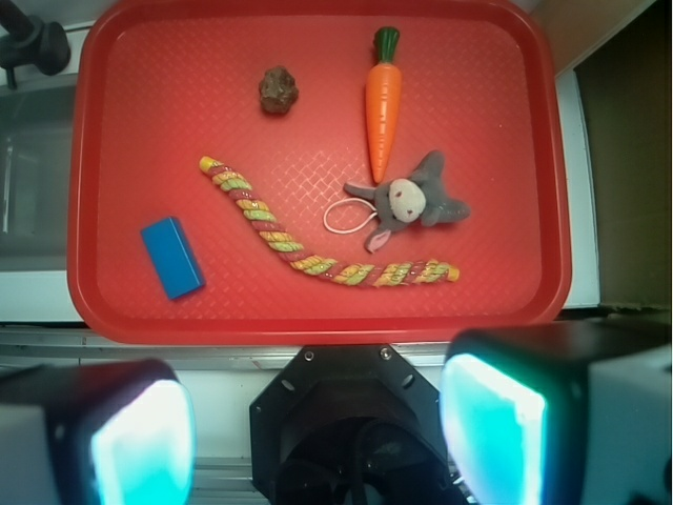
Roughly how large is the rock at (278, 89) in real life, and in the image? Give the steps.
Real size ≈ 3.9 cm
Edge pixels: (278, 66), (278, 115)
Size in the image = 115 - 66 = 49 px
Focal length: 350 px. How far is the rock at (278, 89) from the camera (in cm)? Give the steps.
Distance from the camera = focal length × real size / size in the image = 350 × 3.9 / 49 = 27.9 cm
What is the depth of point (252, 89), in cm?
29.9
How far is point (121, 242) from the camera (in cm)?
29.2
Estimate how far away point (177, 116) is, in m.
0.297
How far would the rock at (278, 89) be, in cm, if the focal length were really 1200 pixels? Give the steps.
Distance from the camera = focal length × real size / size in the image = 1200 × 3.9 / 49 = 95.5 cm
